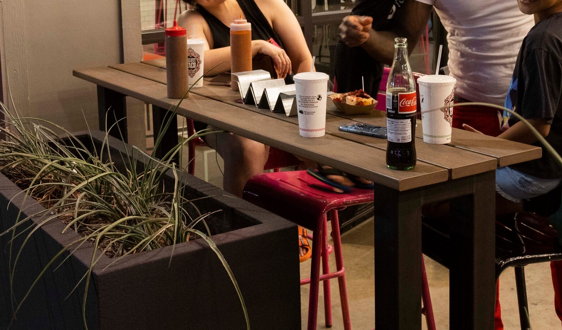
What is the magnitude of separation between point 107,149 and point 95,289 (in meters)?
1.00

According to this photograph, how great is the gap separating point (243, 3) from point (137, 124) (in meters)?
0.70

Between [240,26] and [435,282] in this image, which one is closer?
[240,26]

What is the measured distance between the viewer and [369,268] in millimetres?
4482

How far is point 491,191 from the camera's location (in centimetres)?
237

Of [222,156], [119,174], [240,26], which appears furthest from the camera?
[222,156]

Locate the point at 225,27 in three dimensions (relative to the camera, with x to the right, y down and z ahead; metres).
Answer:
(-0.23, -0.58, 3.85)

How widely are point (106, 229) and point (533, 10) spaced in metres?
1.54

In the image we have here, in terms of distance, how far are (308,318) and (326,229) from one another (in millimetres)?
317

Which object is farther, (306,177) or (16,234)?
(306,177)

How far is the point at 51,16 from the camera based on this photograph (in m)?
3.64

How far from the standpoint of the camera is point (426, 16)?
366 centimetres

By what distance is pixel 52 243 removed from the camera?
2109mm

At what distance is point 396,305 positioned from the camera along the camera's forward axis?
2.24 m

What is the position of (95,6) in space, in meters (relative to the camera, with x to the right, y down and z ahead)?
(-0.77, -0.66, 3.74)

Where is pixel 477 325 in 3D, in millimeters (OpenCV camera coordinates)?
(492, 405, 2396)

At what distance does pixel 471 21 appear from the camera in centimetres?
346

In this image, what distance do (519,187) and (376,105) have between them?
49cm

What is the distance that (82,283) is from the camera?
1961 millimetres

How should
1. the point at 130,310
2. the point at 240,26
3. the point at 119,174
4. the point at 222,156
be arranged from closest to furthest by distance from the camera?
the point at 130,310 < the point at 119,174 < the point at 240,26 < the point at 222,156

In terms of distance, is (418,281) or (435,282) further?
(435,282)

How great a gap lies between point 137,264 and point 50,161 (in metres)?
0.66

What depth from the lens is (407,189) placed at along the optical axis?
7.14 feet
